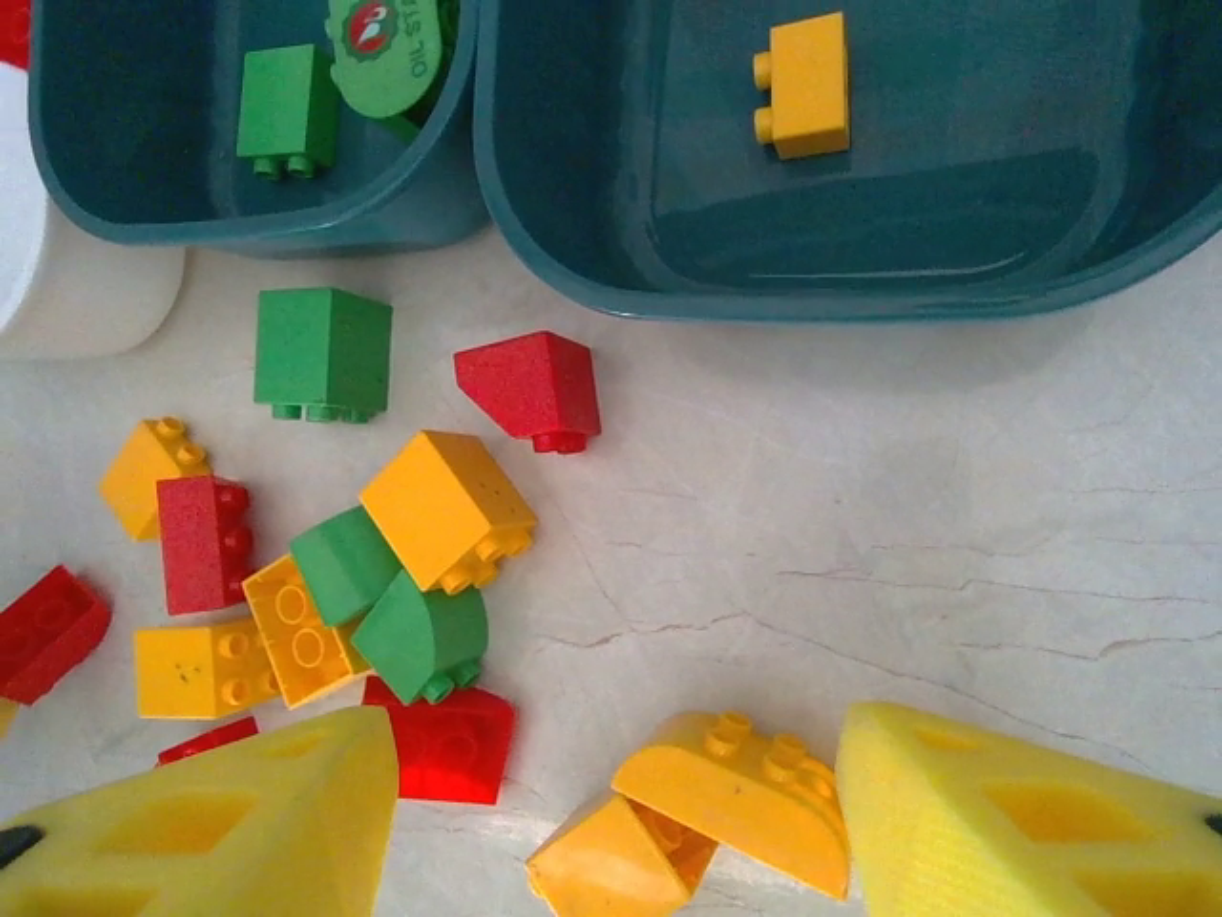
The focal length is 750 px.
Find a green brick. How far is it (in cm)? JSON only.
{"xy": [422, 640], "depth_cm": 22.5}
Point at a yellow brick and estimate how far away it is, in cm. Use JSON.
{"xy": [443, 505], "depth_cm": 22.3}
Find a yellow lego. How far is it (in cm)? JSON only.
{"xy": [804, 65], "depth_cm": 20.0}
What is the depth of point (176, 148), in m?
0.277
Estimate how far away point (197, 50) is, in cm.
28.3
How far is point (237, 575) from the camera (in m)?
0.270
